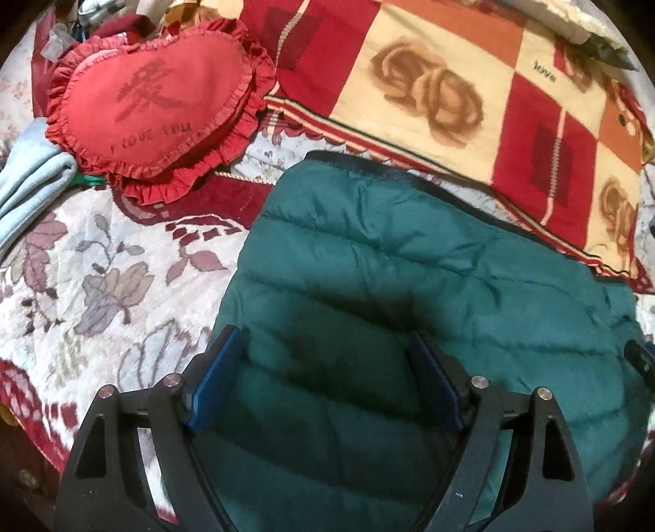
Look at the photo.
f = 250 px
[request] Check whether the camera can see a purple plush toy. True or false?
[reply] False
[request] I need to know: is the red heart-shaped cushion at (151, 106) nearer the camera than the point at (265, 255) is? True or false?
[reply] False
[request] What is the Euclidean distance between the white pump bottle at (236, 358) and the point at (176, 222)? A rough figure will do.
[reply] Can't see any white pump bottle
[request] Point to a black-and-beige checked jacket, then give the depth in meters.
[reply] No black-and-beige checked jacket in view
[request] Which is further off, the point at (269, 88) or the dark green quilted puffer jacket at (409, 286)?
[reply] The point at (269, 88)
